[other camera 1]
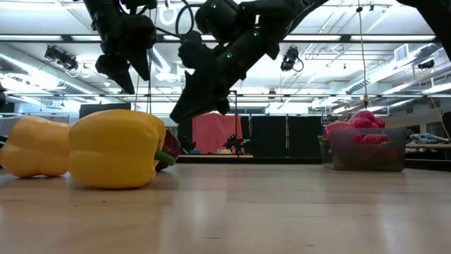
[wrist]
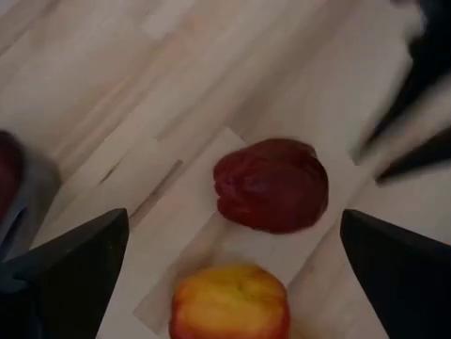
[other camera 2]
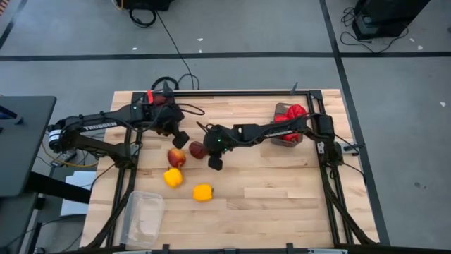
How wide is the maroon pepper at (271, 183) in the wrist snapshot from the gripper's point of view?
8.1 cm.
